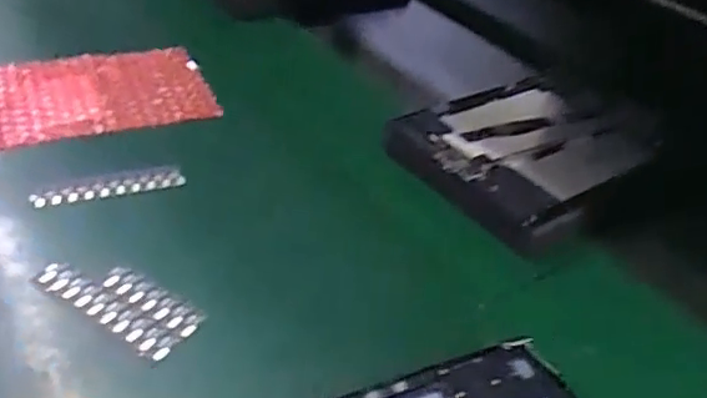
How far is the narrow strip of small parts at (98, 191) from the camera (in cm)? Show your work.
Edges: (28, 198), (184, 176)
Physical span ≈ 10.8 cm
Span in the image = sqrt((184 - 28)^2 + (198 - 176)^2) = 158 px
Focal length ≈ 690 px
Depth = focal length * physical span / span in the image = 690 * 10.8 / 158 = 47.2 cm
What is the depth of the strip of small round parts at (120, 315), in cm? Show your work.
Edges: (53, 262), (178, 345)
Physical span ≈ 8.5 cm
Span in the image = sqrt((178 - 53)^2 + (345 - 262)^2) = 150 px
Depth = focal length * physical span / span in the image = 690 * 8.5 / 150 = 39.1 cm
